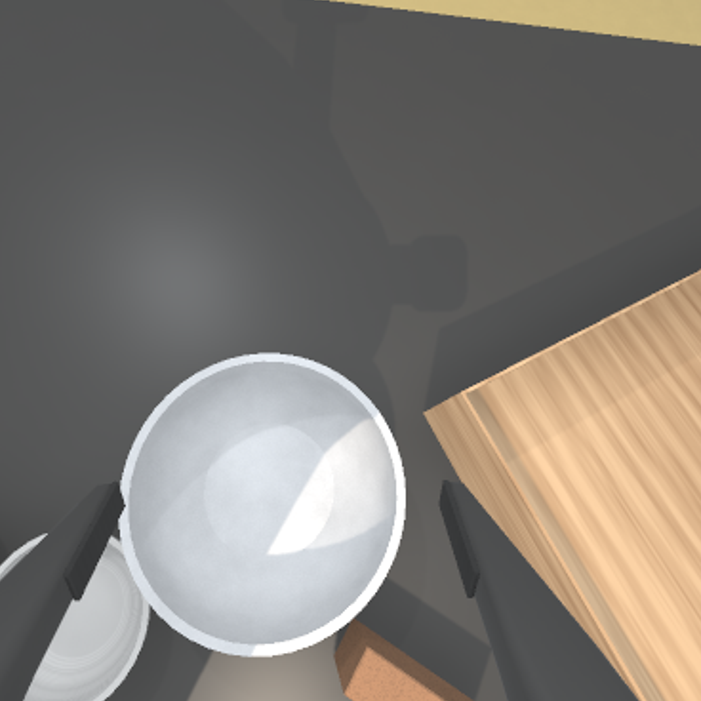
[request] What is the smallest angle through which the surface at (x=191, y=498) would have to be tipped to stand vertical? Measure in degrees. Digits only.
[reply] 52
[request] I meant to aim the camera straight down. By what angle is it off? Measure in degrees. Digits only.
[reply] 19
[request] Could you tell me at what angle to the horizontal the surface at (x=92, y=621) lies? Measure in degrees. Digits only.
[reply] 0
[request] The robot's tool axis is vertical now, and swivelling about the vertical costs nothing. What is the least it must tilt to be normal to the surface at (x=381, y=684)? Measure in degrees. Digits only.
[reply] 0
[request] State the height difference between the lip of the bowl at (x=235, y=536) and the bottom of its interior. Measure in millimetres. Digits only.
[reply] 49
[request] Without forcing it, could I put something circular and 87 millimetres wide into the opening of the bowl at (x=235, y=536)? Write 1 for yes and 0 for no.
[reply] 1
